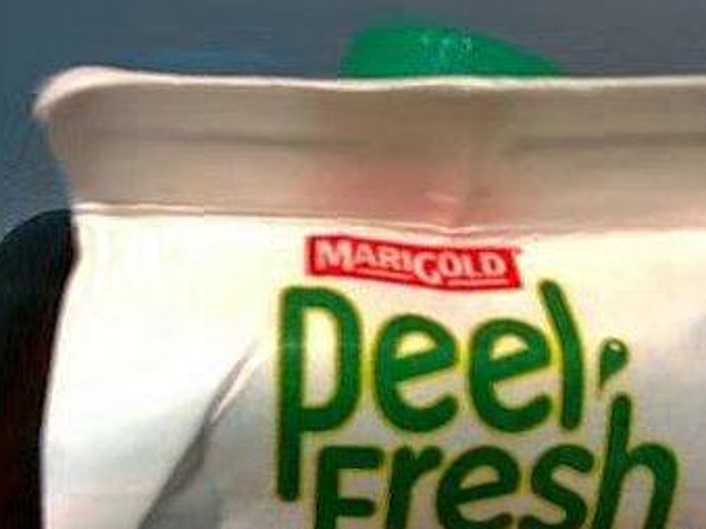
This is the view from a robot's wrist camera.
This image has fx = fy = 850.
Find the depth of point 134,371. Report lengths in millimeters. about 63 millimeters
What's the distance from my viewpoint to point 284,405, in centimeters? about 6.1 centimeters
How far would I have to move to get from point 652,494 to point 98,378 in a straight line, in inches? about 1.7 inches
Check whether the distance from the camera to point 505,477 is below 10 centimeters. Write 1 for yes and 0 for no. 1
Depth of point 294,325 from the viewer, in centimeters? about 6.2 centimeters
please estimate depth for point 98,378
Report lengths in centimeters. about 6.3 centimeters
